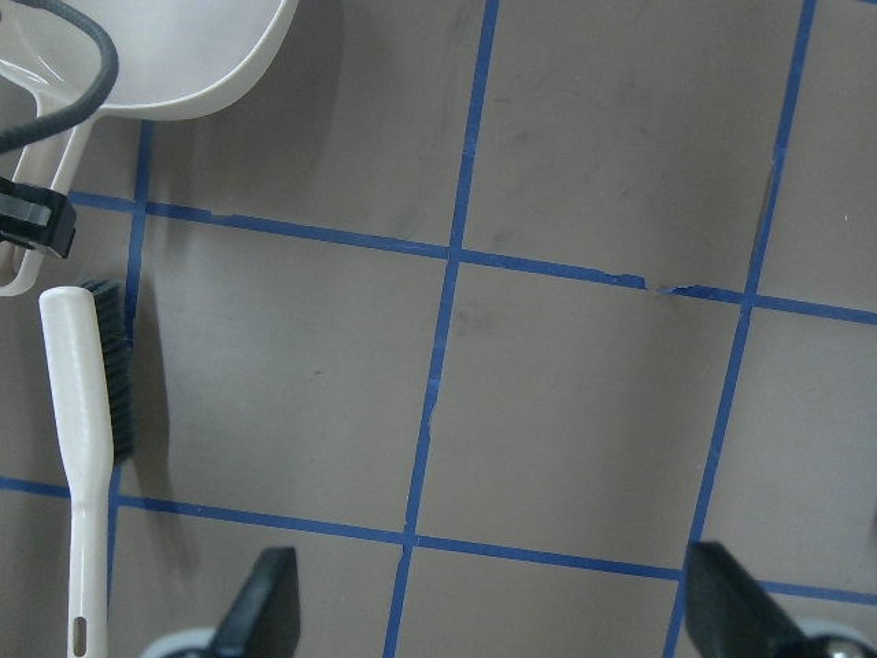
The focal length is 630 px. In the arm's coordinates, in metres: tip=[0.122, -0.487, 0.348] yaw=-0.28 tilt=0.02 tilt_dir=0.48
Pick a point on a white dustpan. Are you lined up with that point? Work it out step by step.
White dustpan: pixel (193, 55)
Going straight down, the gripper lands at: (452, 367)
Gap right in the picture ~ -0.189 m
Gap up in the picture ~ 0.238 m
Picture right, in the arm's axes = (cos(yaw), sin(yaw)) = (cos(-0.28), sin(-0.28)) = (0.961, -0.276)
Picture up, in the arm's axes = (-sin(yaw), cos(yaw)) = (0.276, 0.961)
Move = gap right * picture right + gap up * picture up = -0.189 * (0.961, -0.276) + 0.238 * (0.276, 0.961) = (-0.116, 0.281) m
New position = tip + move = (0.122, -0.487) + (-0.116, 0.281) = (0.006, -0.206) m
Distance to move = sqrt((-0.116)**2 + 0.281**2) = 0.304 m
Lined up (within 0.02 m)? 0.304 >= 0.02, so no
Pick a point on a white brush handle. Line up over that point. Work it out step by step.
White brush handle: pixel (71, 335)
Going straight down, the gripper lands at: (452, 367)
Gap right in the picture ~ -0.266 m
Gap up in the picture ~ 0.035 m
Picture right, in the arm's axes = (cos(yaw), sin(yaw)) = (cos(-0.28), sin(-0.28)) = (0.961, -0.276)
Picture up, in the arm's axes = (-sin(yaw), cos(yaw)) = (0.276, 0.961)
Move = gap right * picture right + gap up * picture up = -0.266 * (0.961, -0.276) + 0.035 * (0.276, 0.961) = (-0.246, 0.107) m
New position = tip + move = (0.122, -0.487) + (-0.246, 0.107) = (-0.124, -0.380) m
Distance to move = sqrt((-0.246)**2 + 0.107**2) = 0.268 m
Lined up before moving (within 0.02 m)? 0.268 >= 0.02, so no
